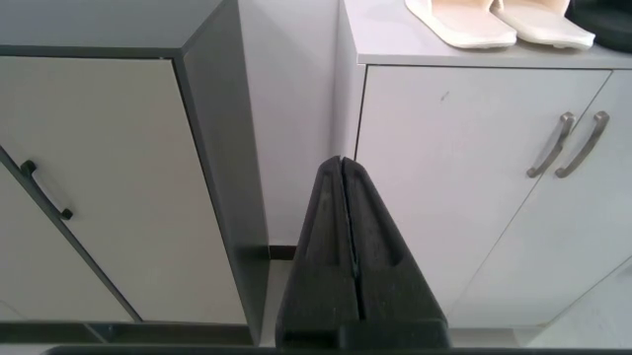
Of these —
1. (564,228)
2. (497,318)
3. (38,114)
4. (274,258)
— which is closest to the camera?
(38,114)

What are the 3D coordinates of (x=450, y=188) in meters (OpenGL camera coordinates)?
(0.165, -0.008, -0.393)

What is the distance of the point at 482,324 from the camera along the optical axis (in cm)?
65.2

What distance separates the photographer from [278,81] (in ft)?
1.854

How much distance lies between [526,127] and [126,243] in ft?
1.765

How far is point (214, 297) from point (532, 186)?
52.1cm

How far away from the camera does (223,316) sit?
2.050 ft

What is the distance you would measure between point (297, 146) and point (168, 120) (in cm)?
33.5

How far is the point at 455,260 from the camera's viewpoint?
494 millimetres

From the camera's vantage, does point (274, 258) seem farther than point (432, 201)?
Yes

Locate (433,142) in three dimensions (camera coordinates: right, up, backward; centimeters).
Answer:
(12.7, 4.3, -34.9)

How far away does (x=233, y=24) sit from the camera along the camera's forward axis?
471 mm

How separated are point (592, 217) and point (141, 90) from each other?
57.7 centimetres

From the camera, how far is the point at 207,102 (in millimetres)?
372

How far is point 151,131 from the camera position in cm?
34.8

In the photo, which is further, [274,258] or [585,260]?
[274,258]

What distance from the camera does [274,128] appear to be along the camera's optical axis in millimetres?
628

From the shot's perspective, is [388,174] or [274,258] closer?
[388,174]

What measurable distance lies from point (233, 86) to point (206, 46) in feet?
0.381

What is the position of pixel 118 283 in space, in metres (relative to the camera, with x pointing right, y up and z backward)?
(-0.335, -0.173, -0.544)

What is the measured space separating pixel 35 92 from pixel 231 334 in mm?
603

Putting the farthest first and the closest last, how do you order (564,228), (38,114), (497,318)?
1. (497,318)
2. (564,228)
3. (38,114)

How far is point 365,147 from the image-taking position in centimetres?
35.8
